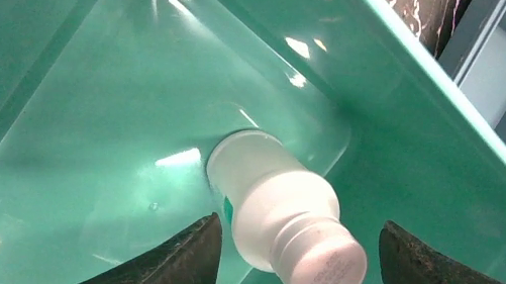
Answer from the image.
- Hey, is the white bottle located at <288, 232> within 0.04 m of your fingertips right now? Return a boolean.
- true
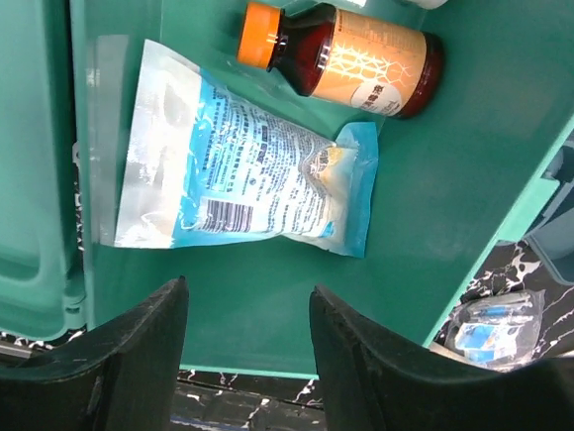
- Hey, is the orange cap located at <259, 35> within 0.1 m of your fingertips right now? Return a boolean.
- false
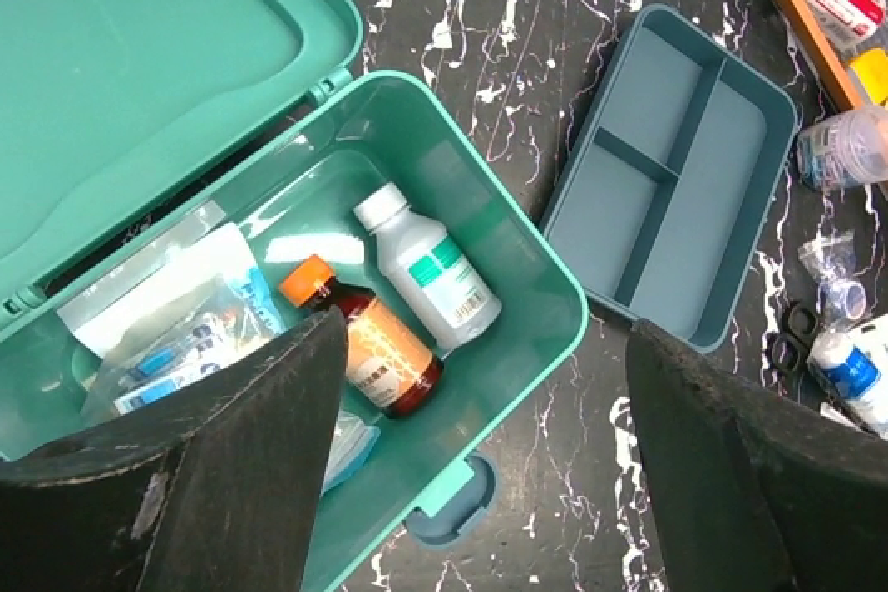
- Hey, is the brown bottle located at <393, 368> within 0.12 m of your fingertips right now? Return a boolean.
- false
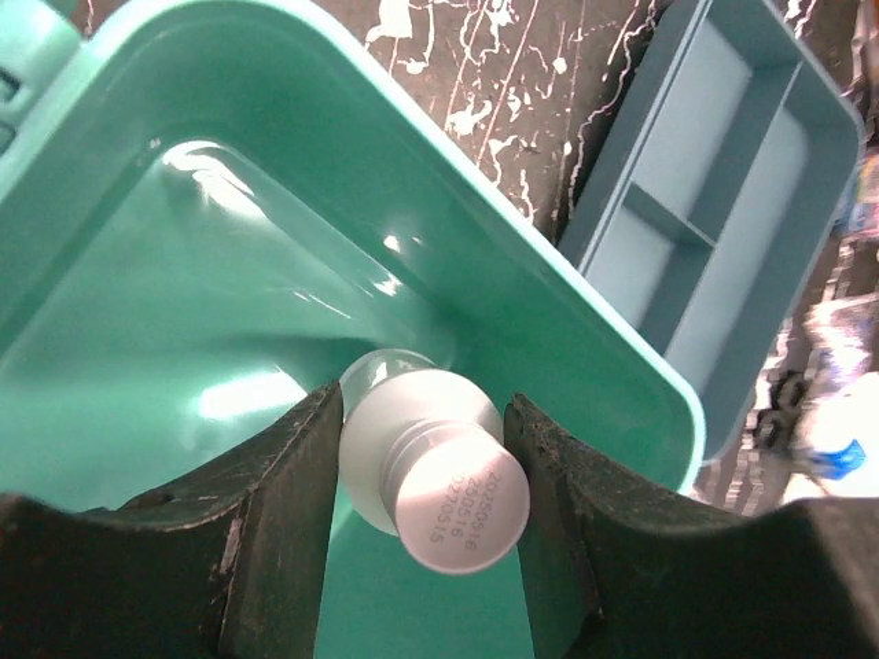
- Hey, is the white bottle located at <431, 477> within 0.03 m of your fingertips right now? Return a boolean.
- false
